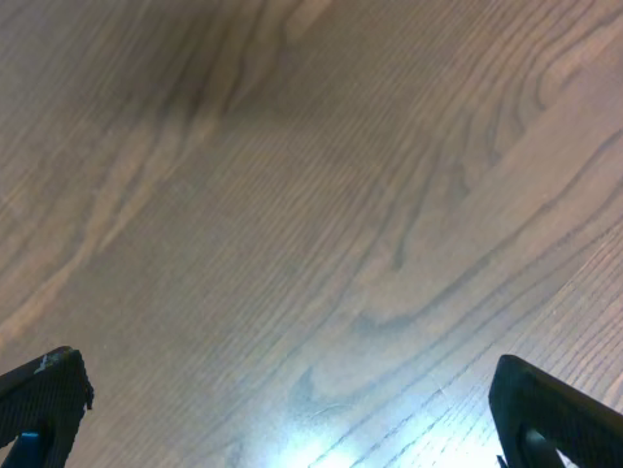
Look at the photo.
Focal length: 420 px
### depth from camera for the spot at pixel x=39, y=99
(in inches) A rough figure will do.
It's about 13 in away.

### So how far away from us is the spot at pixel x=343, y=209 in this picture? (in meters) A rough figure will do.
Roughly 0.33 m.

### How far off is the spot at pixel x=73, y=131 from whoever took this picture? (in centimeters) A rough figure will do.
I'd estimate 33 cm.

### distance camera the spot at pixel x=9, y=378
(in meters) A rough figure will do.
About 0.07 m from the camera.

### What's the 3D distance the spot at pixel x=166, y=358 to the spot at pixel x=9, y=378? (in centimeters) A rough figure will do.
About 27 cm.

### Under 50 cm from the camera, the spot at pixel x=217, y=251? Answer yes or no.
Yes

